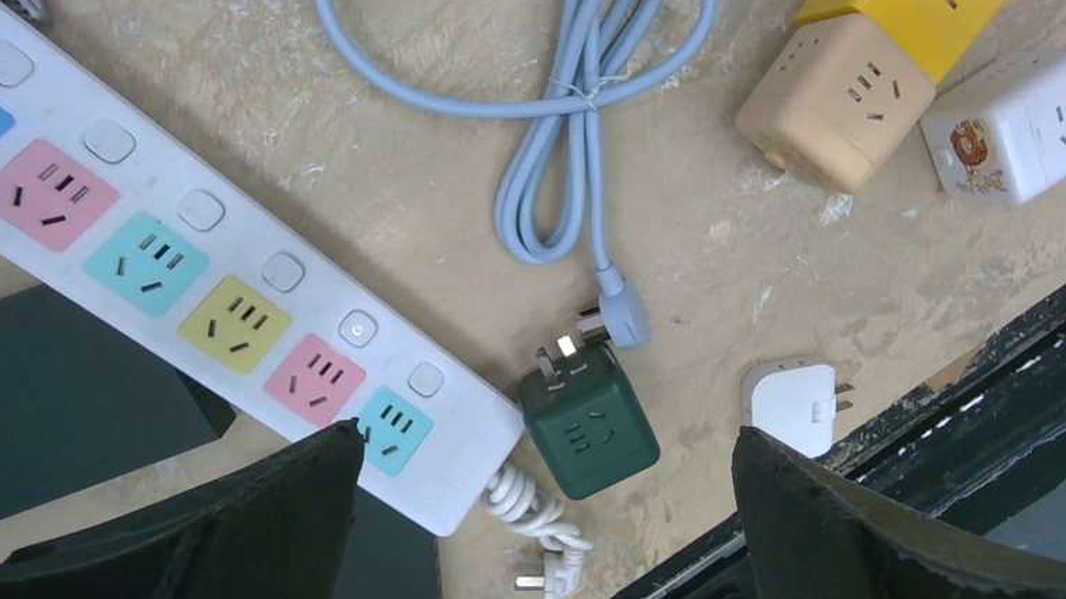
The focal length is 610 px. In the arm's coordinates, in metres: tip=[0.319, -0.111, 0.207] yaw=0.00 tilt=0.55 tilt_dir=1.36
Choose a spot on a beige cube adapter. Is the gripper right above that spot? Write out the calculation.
Beige cube adapter: at (842, 95)
Going straight down, the gripper lands at: (516, 273)
Offset right in the picture ≈ 0.139 m
Offset up in the picture ≈ 0.090 m
Picture right, in the arm's axes = (cos(yaw), sin(yaw)) = (cos(0.00), sin(0.00)) = (1.000, 0.000)
Picture up, in the arm's axes = (-sin(yaw), cos(yaw)) = (0.000, 1.000)
Move = offset right × picture right + offset up × picture up = 0.139 × (1.000, 0.000) + 0.090 × (0.000, 1.000) = (0.139, 0.090) m
New position = tip + move = (0.319, -0.111) + (0.139, 0.090) = (0.458, -0.021) m
Length of the move = √(0.139² + 0.090²) = 0.166 m
Lined up (within 0.02 m)? 0.166 ≥ 0.02, so no
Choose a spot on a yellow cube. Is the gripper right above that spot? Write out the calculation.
Yellow cube: at (942, 31)
Going straight down, the gripper lands at: (516, 273)
Offset right in the picture ≈ 0.184 m
Offset up in the picture ≈ 0.117 m
Picture right, in the arm's axes = (cos(yaw), sin(yaw)) = (cos(0.00), sin(0.00)) = (1.000, 0.000)
Picture up, in the arm's axes = (-sin(yaw), cos(yaw)) = (0.000, 1.000)
Move = offset right × picture right + offset up × picture up = 0.184 × (1.000, 0.000) + 0.117 × (0.000, 1.000) = (0.184, 0.117) m
New position = tip + move = (0.319, -0.111) + (0.184, 0.117) = (0.503, 0.006) m
Length of the move = √(0.184² + 0.117²) = 0.218 m
Lined up (within 0.02 m)? 0.218 ≥ 0.02, so no
